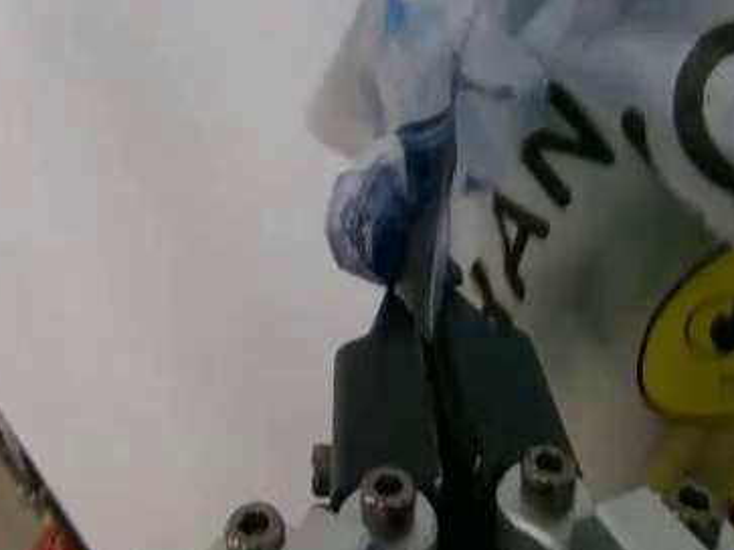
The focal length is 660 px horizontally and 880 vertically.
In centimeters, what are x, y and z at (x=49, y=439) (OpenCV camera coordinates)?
(-31.9, 12.4, 64.3)

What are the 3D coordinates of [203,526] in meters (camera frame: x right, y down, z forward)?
(-0.137, 0.157, 0.538)

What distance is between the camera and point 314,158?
328 mm

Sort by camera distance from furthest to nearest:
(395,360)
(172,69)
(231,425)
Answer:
(231,425), (172,69), (395,360)

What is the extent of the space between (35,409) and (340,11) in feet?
1.659

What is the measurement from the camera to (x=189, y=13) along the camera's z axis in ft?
1.112

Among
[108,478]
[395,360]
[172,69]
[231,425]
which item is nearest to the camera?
[395,360]

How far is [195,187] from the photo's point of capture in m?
0.385

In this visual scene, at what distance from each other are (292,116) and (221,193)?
7.2 cm

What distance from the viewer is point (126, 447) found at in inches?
22.04

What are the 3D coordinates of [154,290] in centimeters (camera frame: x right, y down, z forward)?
(-14.6, 0.8, 44.7)

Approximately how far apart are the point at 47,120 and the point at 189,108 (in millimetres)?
143

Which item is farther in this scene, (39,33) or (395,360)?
(39,33)

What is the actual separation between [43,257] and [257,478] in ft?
0.726

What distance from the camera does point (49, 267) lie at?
1.691 feet

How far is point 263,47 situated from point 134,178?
5.51 inches

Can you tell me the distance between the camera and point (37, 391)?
24.27 inches

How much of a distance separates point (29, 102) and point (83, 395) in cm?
20.7

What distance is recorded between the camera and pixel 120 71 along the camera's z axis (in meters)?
0.384

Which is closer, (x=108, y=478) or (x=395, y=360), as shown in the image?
(x=395, y=360)

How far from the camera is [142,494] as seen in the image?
22.68 inches

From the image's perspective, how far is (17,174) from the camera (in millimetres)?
491
